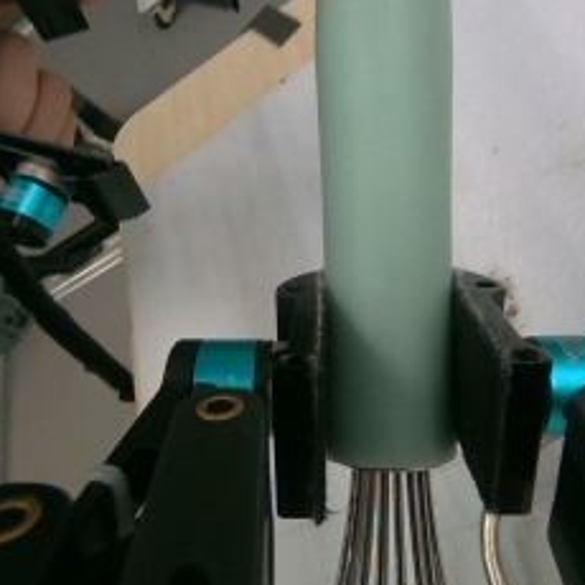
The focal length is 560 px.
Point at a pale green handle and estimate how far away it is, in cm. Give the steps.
Position in the image: (382, 29)
Endpoints: (328, 231), (450, 230)
Span in pixels = √((450 - 328)² + (231 - 230)²) = 122 px
Real span ≈ 1.8 cm
Distance from the camera = focal length × real span / span in pixels = 560 × 1.8 / 122 = 8.3 cm
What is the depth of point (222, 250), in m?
0.283
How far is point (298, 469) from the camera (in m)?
0.073
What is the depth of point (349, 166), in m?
0.081
